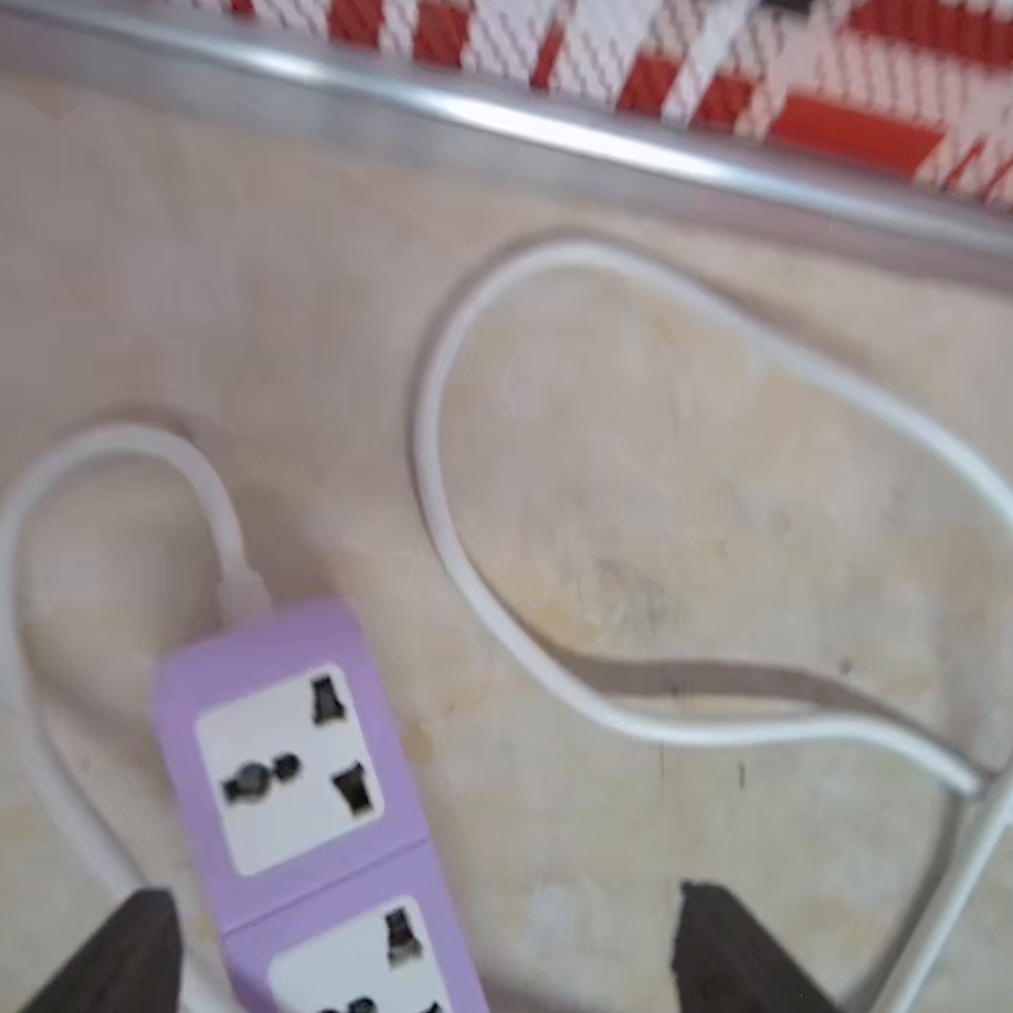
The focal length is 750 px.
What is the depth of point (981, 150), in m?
0.30
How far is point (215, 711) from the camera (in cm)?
16.8
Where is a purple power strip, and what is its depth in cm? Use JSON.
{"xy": [371, 876], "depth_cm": 16.8}
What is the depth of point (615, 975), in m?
0.20
